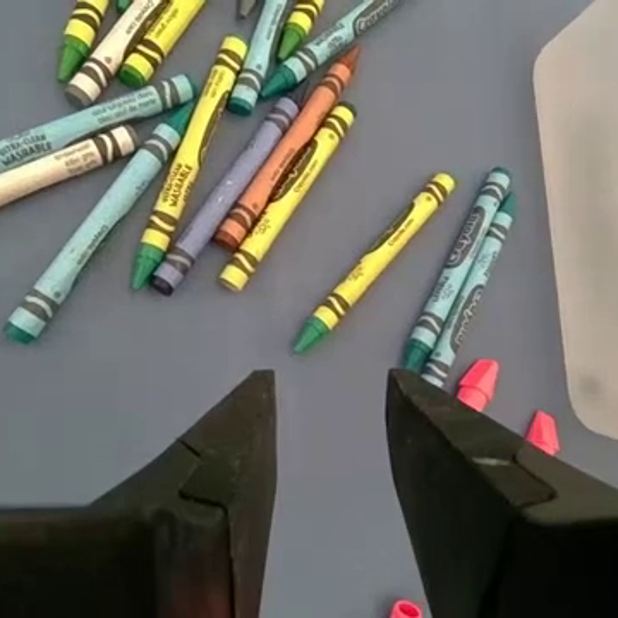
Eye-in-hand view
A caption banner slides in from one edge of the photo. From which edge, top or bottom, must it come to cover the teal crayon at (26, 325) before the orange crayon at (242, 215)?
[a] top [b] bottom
b

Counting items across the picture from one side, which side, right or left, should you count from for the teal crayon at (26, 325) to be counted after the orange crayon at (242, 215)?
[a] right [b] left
a

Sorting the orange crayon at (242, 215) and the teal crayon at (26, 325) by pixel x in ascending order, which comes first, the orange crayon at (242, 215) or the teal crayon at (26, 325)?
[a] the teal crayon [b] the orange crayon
a

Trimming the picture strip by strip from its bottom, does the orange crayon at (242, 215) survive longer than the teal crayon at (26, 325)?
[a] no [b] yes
b

